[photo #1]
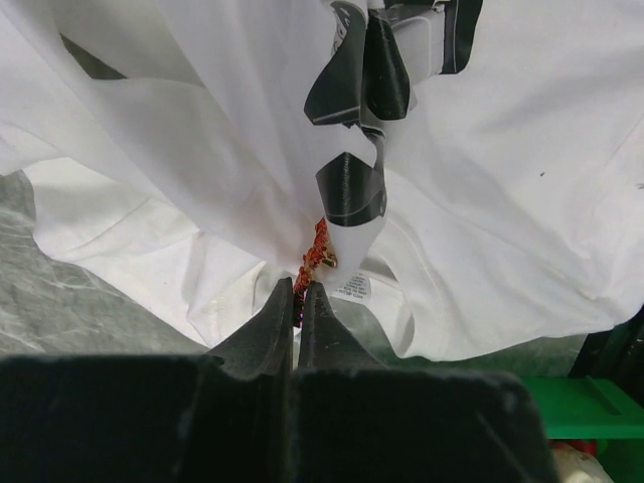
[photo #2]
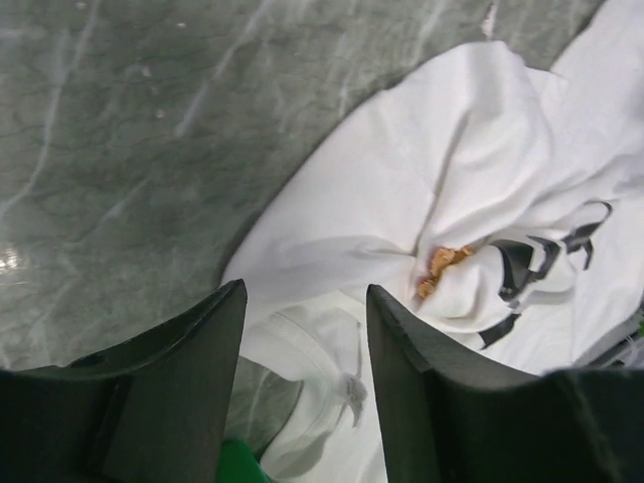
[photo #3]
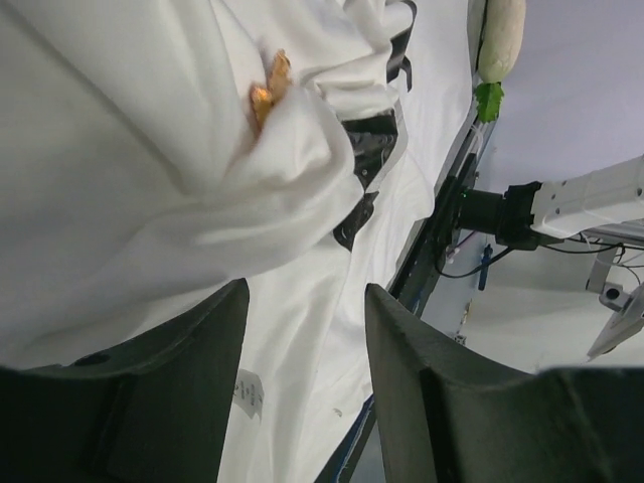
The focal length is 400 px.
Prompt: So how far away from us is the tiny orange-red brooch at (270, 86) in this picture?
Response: Roughly 0.17 m.

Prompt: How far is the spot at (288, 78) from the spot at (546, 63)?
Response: Straight line: 0.68 m.

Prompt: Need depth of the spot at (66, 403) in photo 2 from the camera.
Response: It's 0.05 m away.

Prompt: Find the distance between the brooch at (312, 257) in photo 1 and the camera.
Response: The camera is 0.15 m from the brooch at (312, 257) in photo 1.

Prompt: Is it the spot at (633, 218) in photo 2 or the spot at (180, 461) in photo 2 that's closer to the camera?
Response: The spot at (180, 461) in photo 2, it seems.

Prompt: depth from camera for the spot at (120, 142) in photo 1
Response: Close to 0.17 m.

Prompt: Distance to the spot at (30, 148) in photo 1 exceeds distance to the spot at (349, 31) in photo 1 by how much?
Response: By about 0.07 m.

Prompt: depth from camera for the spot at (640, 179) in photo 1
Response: I'd say 0.25 m.

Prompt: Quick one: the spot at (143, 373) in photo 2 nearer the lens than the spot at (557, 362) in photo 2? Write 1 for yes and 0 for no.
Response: 1

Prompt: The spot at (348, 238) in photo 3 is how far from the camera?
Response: That's 0.27 m.

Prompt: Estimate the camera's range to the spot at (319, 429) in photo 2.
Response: Close to 0.27 m.

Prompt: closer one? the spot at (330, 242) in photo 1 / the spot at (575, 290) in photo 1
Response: It looks like the spot at (330, 242) in photo 1 is nearer.

